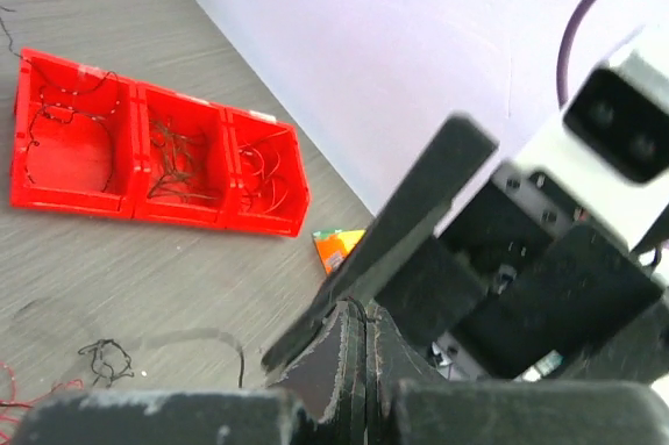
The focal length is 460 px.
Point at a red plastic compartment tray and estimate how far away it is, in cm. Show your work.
Pixel: (114, 145)
Endpoints: (16, 127), (301, 158)
Apparent size = √((301 - 16)² + (158 - 127)²) = 287 px
Real size ≈ 36.5 cm
Depth = focal length · real size / apparent size = 460 · 36.5 / 287 = 58.5 cm
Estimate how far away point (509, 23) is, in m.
0.69
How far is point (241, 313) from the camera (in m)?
0.63
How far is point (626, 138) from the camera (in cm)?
16.8
